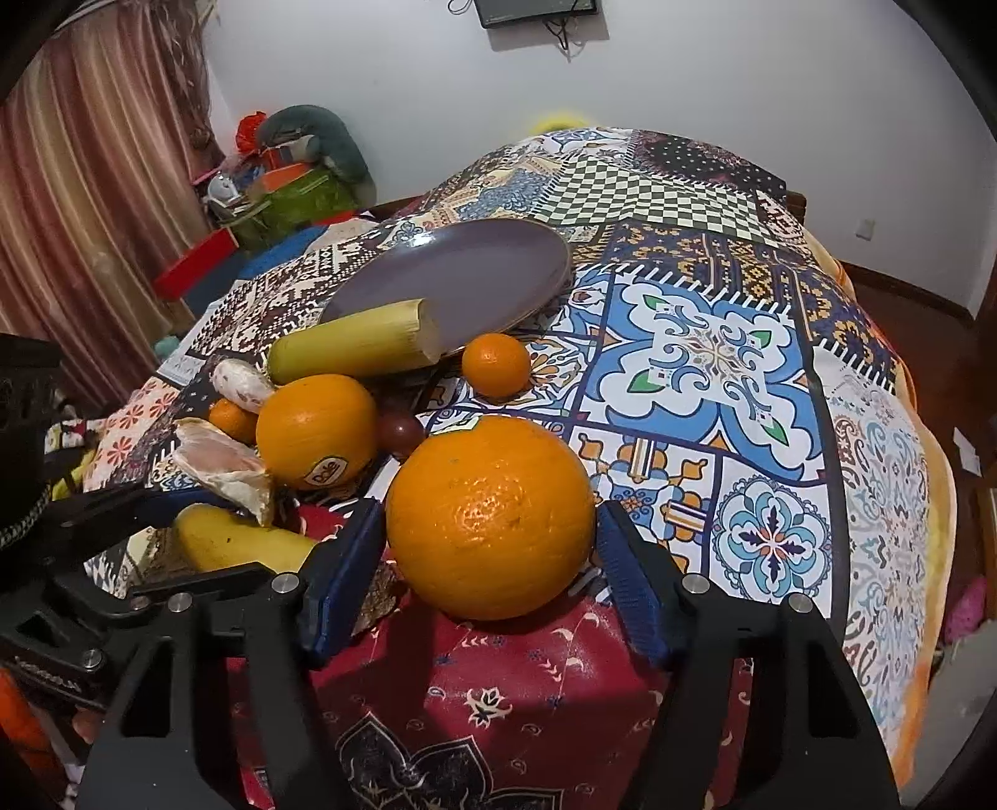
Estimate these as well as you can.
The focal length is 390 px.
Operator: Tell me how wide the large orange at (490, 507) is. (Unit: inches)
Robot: I'd estimate 2.3 in.
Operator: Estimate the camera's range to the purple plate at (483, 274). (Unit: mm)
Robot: About 278 mm from the camera.
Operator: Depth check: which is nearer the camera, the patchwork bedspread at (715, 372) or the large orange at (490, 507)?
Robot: The closer one is the large orange.
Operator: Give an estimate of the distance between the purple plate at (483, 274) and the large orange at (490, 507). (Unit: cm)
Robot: The distance is about 22.4 cm.
